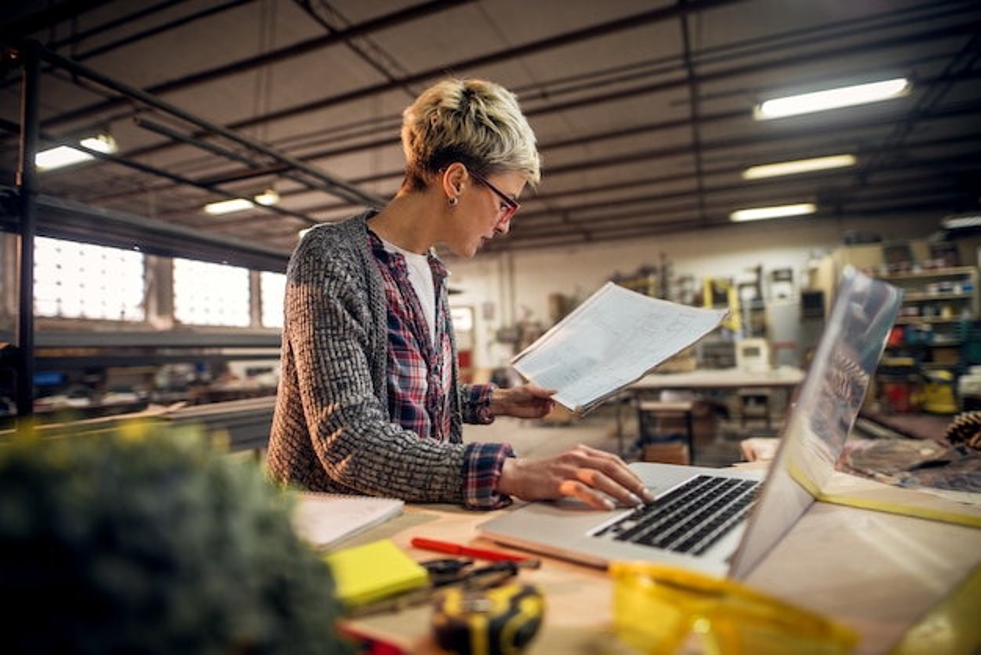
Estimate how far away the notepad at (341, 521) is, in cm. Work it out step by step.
Edge pixels: (294, 506), (400, 512)
Real span across the view ≈ 13.8 cm
Span in the image = √((400 - 294)² + (512 - 506)²) = 106 px
Focal length ≈ 510 px
Depth = focal length · real span / span in the image = 510 · 13.8 / 106 = 66.4 cm
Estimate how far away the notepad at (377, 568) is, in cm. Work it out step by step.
Edge pixels: (337, 596), (426, 570)
Real span across the view ≈ 8.5 cm
Span in the image = √((426 - 337)² + (596 - 570)²) = 93 px
Depth = focal length · real span / span in the image = 510 · 8.5 / 93 = 46.6 cm
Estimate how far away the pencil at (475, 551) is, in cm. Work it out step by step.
Edge pixels: (410, 541), (540, 563)
Real span across the view ≈ 14.8 cm
Span in the image = √((540 - 410)² + (563 - 541)²) = 132 px
Depth = focal length · real span / span in the image = 510 · 14.8 / 132 = 57.2 cm
